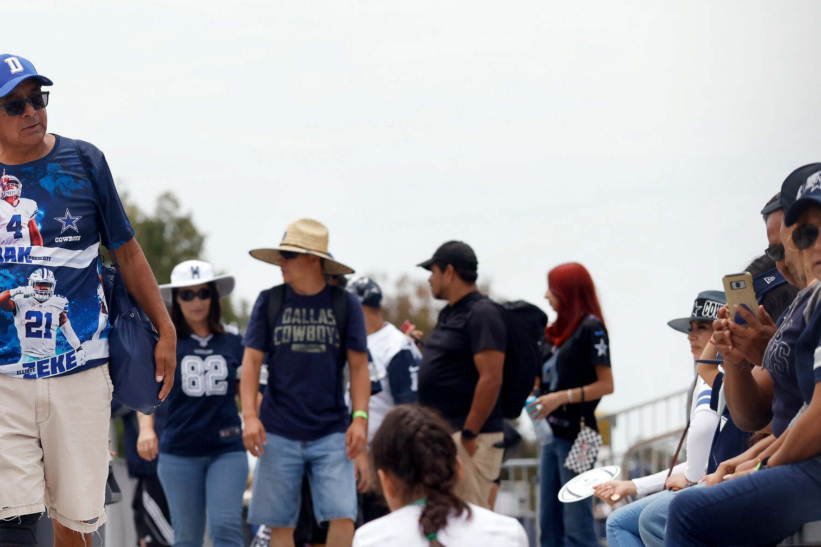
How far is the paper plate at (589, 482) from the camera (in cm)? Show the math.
Endpoints: (560, 501), (616, 465)
Real span ≈ 29.1 cm
Span in the image = √((616 - 560)² + (501 - 465)²) = 67 px
Focal length ≈ 2720 px
Distance = focal length × real span / span in the image = 2720 × 29.1 / 67 = 1181.4 cm
